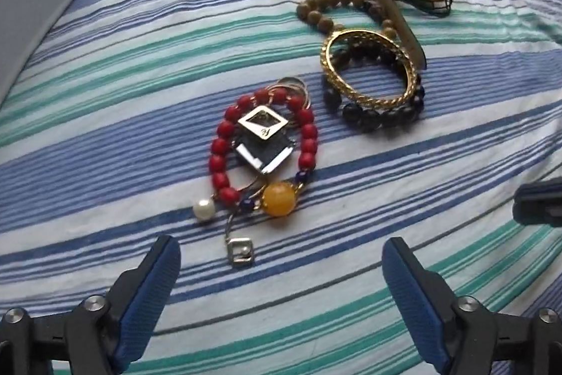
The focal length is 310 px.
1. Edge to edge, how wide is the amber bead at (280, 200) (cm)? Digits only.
1.7
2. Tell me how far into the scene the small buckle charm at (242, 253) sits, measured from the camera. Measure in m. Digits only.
0.148
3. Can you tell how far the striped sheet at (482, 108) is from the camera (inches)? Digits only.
8.0
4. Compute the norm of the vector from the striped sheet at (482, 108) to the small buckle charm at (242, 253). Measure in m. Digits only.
0.205
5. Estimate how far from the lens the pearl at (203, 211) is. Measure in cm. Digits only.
15.1
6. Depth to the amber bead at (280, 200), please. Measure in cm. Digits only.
15.1
